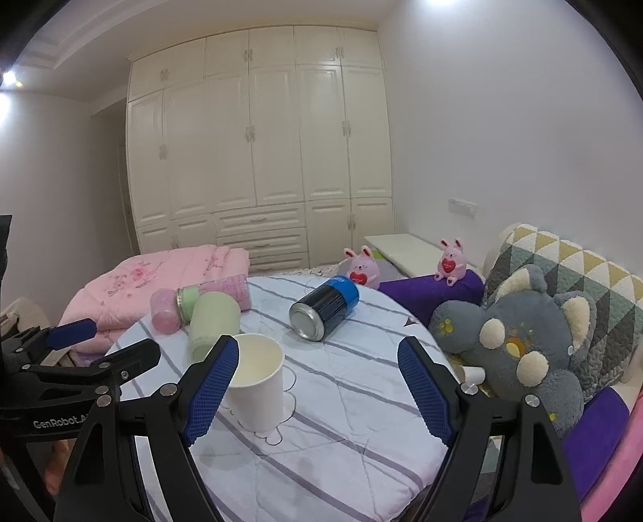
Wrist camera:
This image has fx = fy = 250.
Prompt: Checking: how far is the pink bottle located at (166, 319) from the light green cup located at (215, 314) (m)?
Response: 0.13 m

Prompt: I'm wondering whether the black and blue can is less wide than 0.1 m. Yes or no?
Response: yes

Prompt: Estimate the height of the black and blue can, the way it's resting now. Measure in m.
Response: 0.06 m

